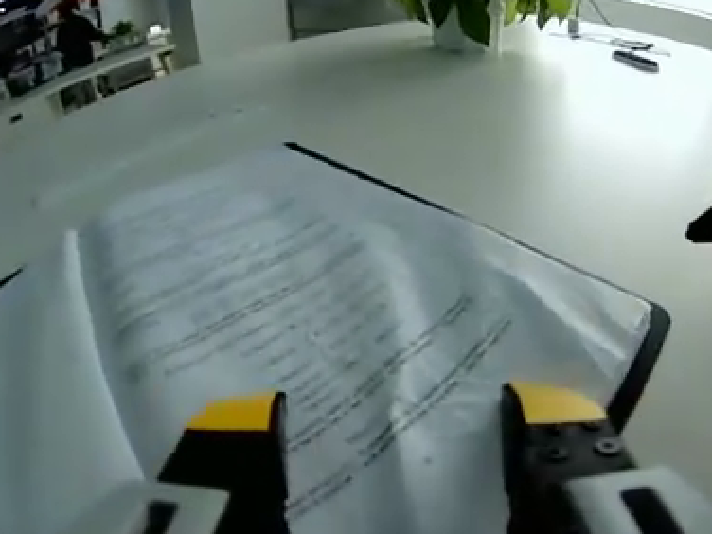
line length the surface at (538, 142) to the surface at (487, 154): 2.2 inches
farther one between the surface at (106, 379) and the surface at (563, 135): The surface at (563, 135)
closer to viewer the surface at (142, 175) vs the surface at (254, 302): The surface at (254, 302)
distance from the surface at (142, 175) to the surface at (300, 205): 7.8 inches
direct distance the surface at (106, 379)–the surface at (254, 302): 3.0 inches
